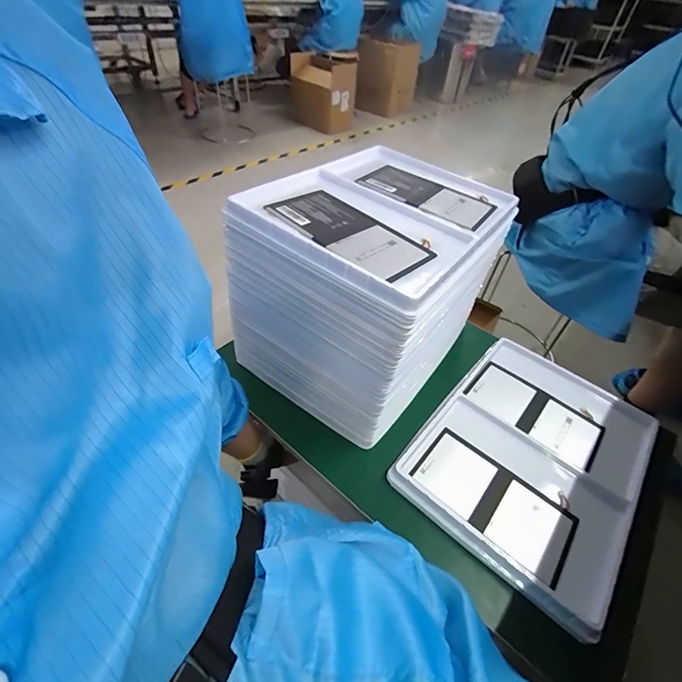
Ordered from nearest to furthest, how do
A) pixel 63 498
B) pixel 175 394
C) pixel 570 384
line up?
pixel 63 498
pixel 175 394
pixel 570 384

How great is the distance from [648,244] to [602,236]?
102 millimetres

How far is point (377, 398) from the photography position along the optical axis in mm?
408

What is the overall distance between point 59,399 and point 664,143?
2.808ft

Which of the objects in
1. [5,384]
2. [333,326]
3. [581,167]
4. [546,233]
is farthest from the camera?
[546,233]

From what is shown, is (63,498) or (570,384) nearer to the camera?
(63,498)

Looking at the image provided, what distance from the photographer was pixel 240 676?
199mm

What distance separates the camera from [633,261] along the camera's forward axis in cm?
78.7

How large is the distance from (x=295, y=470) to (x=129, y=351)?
0.523 metres

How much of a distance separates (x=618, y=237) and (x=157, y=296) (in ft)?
2.984

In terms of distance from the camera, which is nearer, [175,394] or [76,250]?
[76,250]

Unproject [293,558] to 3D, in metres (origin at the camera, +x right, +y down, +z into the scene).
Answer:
(-0.030, 0.138, 0.238)

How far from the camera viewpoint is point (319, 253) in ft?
1.168

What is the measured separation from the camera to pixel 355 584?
0.842 feet

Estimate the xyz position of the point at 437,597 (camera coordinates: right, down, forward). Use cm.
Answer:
(7.8, 20.9, 30.5)

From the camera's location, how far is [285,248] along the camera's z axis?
1.233ft

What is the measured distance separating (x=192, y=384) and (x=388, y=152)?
52.3 cm

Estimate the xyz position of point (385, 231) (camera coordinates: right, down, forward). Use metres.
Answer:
(0.048, -0.120, 0.410)

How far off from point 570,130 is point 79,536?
3.319 ft

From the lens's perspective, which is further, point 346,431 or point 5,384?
point 346,431

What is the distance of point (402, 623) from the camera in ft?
0.811

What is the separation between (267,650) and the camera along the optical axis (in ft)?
0.707

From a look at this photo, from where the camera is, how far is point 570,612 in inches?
13.90
